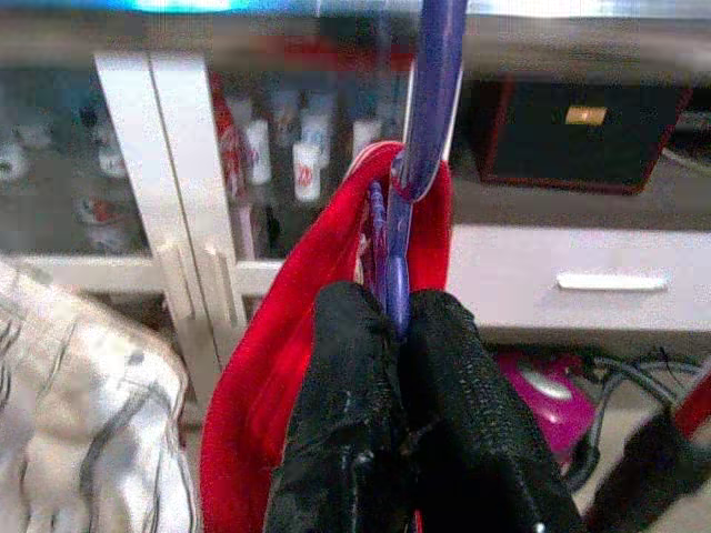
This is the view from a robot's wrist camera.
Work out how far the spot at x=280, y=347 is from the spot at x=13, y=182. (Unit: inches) About 34.4 inches.
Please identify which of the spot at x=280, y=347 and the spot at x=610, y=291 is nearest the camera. The spot at x=280, y=347.
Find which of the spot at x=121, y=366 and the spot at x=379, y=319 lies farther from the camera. The spot at x=121, y=366.
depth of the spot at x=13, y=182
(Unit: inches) About 30.3 inches.
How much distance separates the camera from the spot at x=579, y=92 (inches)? About 22.6 inches.
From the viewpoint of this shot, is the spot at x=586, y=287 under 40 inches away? Yes.
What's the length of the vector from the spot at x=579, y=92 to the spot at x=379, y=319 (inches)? About 24.3 inches.
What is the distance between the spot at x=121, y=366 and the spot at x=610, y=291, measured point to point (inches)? About 27.5 inches.
